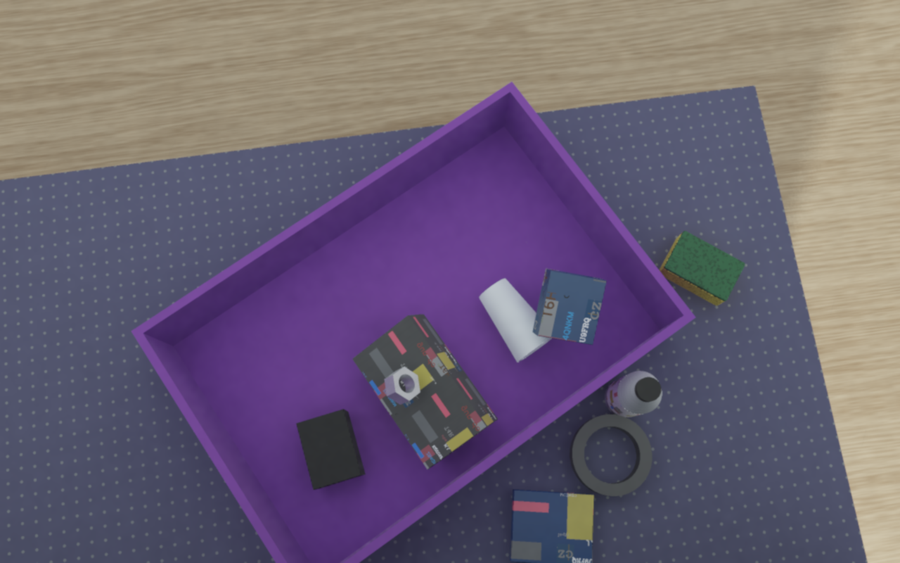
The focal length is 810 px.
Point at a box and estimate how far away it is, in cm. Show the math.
Position in the image: (551, 527)
Edges: (511, 525), (592, 529)
Apparent size = sqrt((592 - 511)^2 + (529 - 525)^2) = 81 px
Actual size: about 10.7 cm
Depth = focal length * actual size / apparent size = 810 * 10.7 / 81 = 107.0 cm
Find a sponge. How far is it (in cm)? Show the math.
Position in the image: (702, 268)
Edges: (669, 251), (733, 286)
Apparent size = sqrt((733 - 669)^2 + (286 - 251)^2) = 73 px
Actual size: about 9.9 cm
Depth = focal length * actual size / apparent size = 810 * 9.9 / 73 = 109.8 cm
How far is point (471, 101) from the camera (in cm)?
207.9
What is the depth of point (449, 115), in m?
2.071
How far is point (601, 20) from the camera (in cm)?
213.1
